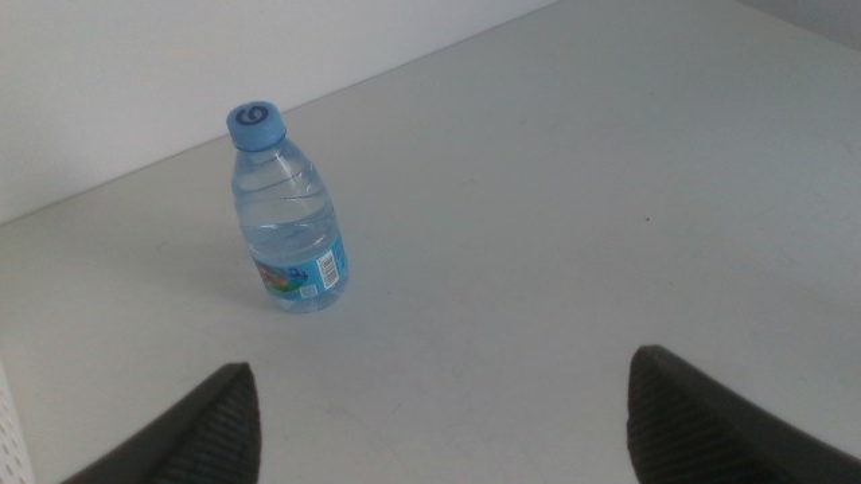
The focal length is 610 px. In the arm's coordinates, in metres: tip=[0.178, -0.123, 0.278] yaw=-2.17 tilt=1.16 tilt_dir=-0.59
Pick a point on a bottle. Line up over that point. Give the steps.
Bottle: at (285, 210)
Going straight down, the gripper lands: below the image
Offset right in the image ≈ -0.102 m
Offset up in the image ≈ 0.237 m
Image right, in the arm's axes = (cos(yaw), sin(yaw)) = (cos(-2.17), sin(-2.17)) = (-0.564, -0.826)
Image up, in the arm's axes = (-sin(yaw), cos(yaw)) = (0.826, -0.564)
Move = offset right × image right + offset up × image up = -0.102 × (-0.564, -0.826) + 0.237 × (0.826, -0.564) = (0.253, -0.049) m
New position = tip + move = (0.178, -0.123) + (0.253, -0.049) = (0.431, -0.172) m
Distance to move = √(0.253² + (-0.049)²) = 0.258 m
Lined up before the move (within 0.02 m)? 0.258 ≥ 0.02, so no
